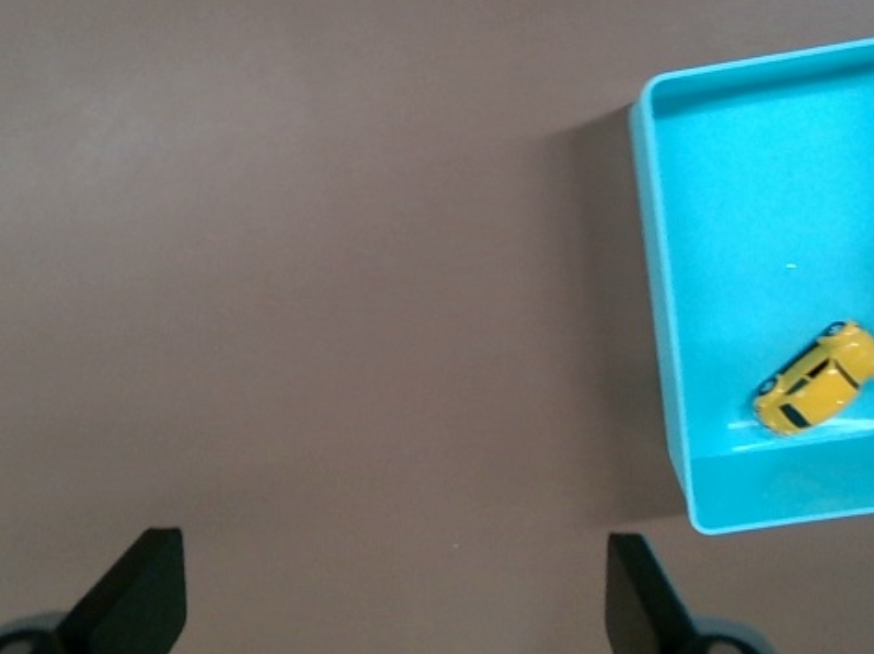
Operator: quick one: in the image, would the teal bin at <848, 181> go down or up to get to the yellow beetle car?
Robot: down
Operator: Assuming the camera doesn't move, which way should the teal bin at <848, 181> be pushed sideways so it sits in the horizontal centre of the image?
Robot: left
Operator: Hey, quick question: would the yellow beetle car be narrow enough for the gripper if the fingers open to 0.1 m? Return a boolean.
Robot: true
